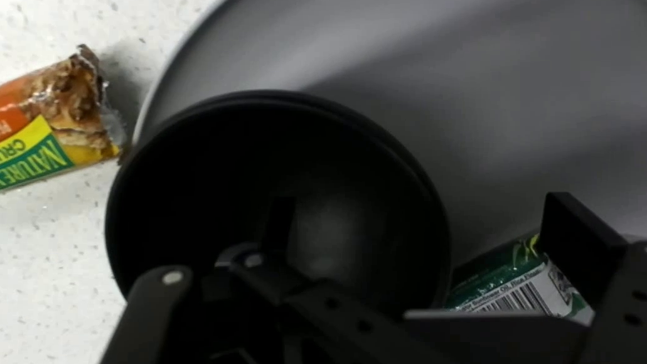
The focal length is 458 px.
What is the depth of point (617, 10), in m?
0.177
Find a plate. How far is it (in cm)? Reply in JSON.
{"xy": [492, 67], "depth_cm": 19.2}
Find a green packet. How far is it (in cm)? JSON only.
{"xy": [511, 286], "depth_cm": 20.4}
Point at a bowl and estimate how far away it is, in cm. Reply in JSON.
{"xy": [342, 222], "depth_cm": 20.6}
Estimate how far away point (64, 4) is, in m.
0.194
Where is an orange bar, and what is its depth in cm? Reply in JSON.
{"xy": [15, 136], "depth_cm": 18.9}
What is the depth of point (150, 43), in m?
0.198
